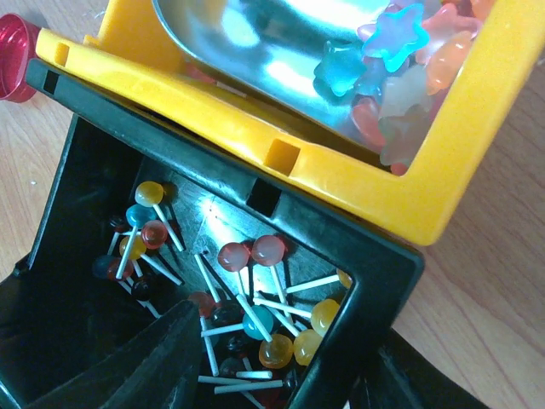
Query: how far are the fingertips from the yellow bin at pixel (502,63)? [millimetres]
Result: 79 mm
